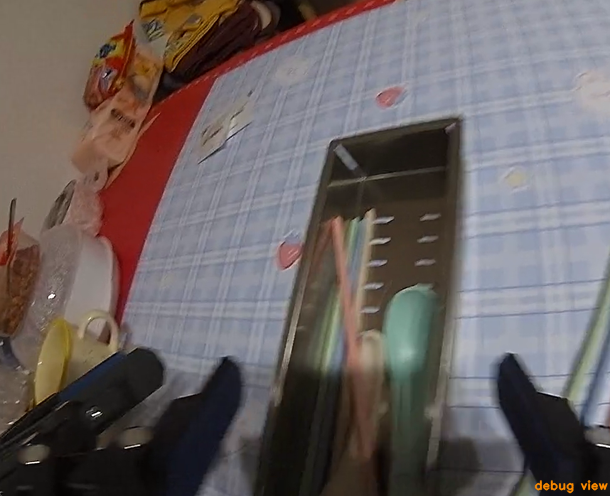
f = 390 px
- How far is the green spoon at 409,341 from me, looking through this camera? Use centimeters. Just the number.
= 19.9
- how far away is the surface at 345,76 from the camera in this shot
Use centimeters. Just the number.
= 36.9
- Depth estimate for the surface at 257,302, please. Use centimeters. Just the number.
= 29.9
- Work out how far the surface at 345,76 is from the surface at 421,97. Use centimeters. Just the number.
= 10.5
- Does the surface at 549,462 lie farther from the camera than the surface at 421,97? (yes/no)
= No
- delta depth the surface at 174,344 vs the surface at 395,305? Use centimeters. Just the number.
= 13.3
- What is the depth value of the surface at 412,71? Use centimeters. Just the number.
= 31.7
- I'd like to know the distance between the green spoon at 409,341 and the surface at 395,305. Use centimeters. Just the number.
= 2.1
